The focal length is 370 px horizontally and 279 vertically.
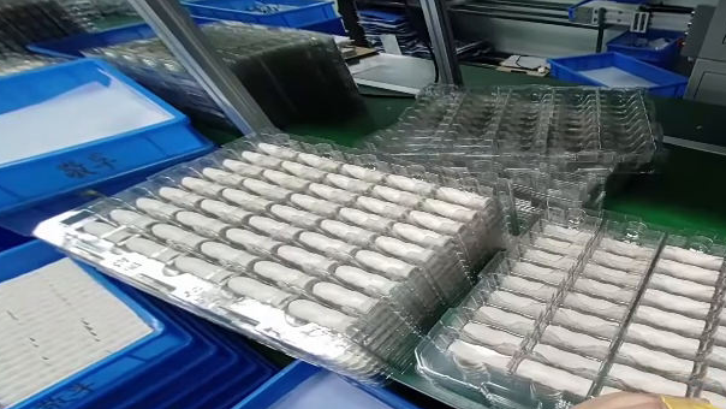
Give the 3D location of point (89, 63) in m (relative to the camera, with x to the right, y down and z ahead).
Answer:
(-0.544, -0.385, 1.365)

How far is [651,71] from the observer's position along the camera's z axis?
62.24 inches

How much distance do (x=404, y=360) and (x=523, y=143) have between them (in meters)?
0.538

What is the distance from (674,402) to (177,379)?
1063mm

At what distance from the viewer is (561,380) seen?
29.9 cm

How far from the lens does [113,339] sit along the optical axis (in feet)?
3.451

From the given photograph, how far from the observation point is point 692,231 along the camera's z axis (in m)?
0.387

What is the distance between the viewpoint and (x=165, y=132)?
3.226ft

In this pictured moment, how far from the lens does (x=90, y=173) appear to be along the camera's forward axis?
971mm

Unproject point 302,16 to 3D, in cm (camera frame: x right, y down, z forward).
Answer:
(-15.8, -94.5, 203.1)

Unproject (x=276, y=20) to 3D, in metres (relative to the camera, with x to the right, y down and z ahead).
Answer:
(-0.247, -0.907, 2.038)

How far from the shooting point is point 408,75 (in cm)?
164.7

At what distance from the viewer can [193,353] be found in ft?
3.239

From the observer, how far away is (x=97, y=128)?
4.044 ft
